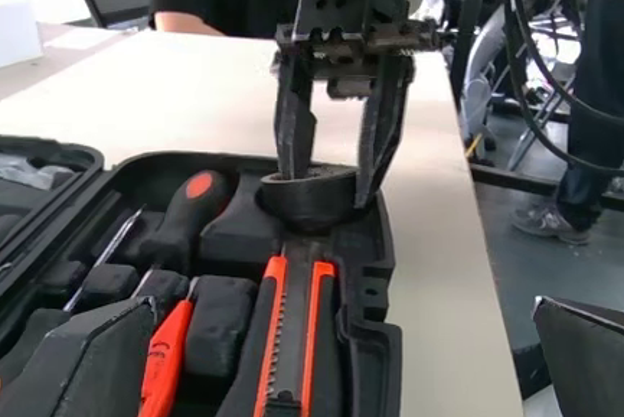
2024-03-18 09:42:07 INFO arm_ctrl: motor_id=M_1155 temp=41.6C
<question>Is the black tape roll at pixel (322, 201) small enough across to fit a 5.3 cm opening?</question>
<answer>yes</answer>
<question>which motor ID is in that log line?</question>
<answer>The motor ID is M_1155.</answer>
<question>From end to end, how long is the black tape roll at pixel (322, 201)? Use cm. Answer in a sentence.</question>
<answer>End to end, the black tape roll at pixel (322, 201) spans about 5 cm.</answer>
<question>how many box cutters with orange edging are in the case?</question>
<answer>One</answer>
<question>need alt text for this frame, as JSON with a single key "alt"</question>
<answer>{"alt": "Robot gripper reaching into an open black tool case on a pale table"}</answer>
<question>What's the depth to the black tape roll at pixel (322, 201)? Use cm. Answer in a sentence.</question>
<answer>The black tape roll at pixel (322, 201) has a depth from the camera of 26 cm.</answer>
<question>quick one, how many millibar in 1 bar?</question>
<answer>1000 millibar</answer>
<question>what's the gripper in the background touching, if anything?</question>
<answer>A round black object</answer>
